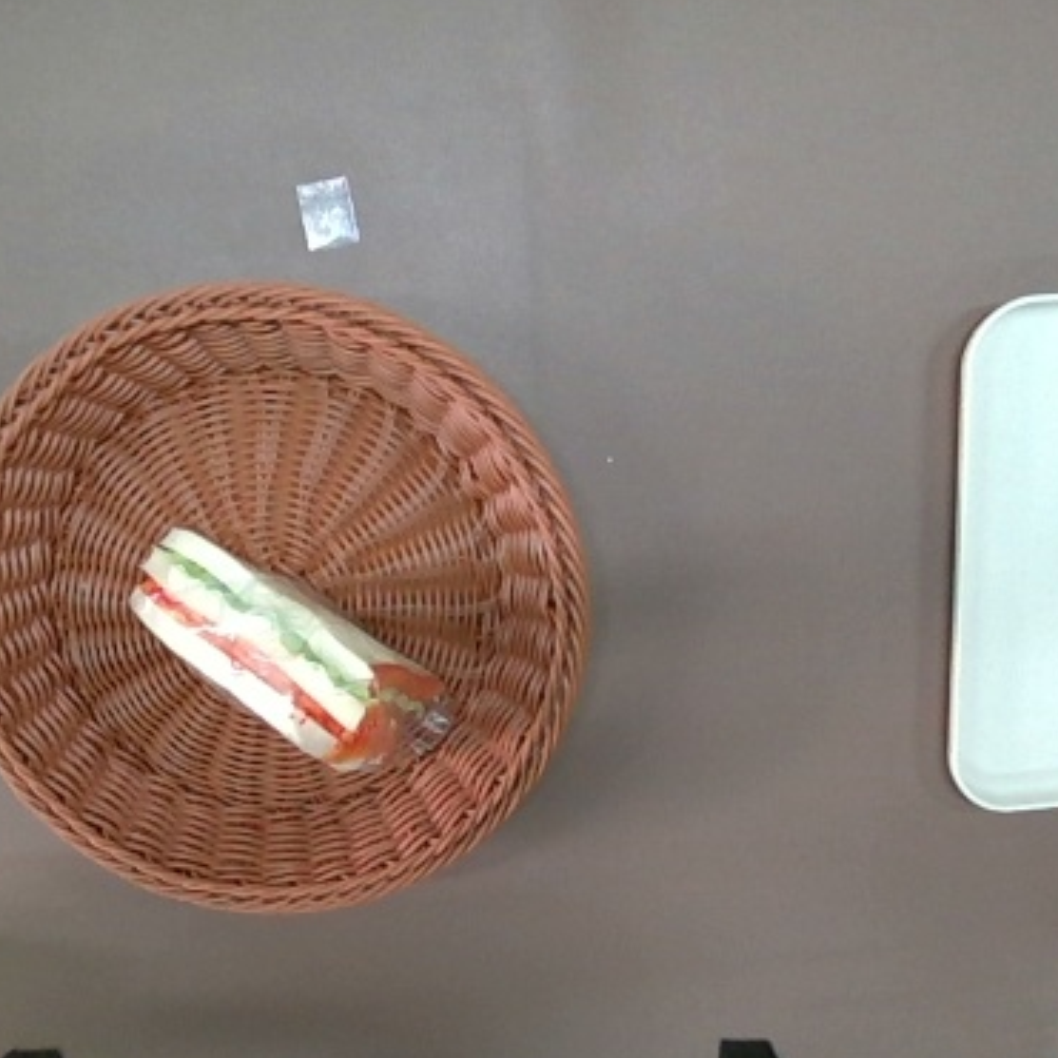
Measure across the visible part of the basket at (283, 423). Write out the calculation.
Physical size ≈ 28.9 cm
Edge pixels: (260, 286), (260, 911)
Apparent size = 911 − 286 = 625 px
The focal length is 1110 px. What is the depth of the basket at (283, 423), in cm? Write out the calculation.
Distance = focal length × physical size ÷ apparent size = 1110 × 28.9 ÷ 625 = 51.3 cm
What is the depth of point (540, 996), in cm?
61.7
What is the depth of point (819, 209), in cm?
52.1
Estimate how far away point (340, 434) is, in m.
0.524
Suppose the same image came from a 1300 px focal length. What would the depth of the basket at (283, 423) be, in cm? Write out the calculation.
Distance = focal length × physical size ÷ apparent size = 1300 × 28.9 ÷ 625 = 60.1 cm
